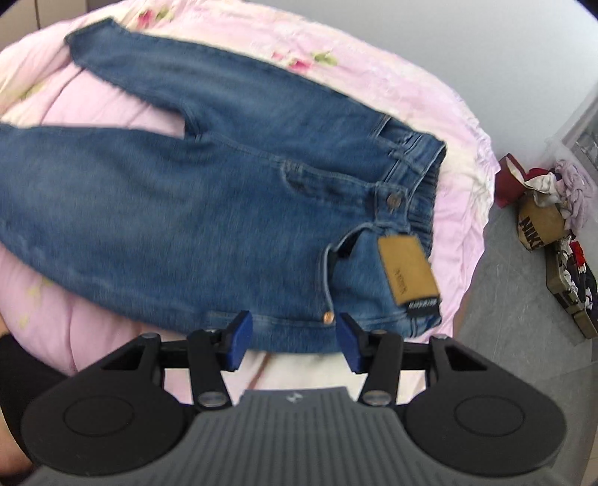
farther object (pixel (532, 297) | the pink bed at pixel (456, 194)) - Pixel (532, 297).
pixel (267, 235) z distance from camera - 30.0 centimetres.
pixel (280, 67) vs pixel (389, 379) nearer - Pixel (389, 379).
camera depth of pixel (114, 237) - 25.9 centimetres.
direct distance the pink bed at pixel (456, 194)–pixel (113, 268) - 50.5 centimetres.
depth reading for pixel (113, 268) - 24.3 centimetres.
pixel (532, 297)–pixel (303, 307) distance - 173.4 centimetres.
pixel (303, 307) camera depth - 25.8 centimetres.
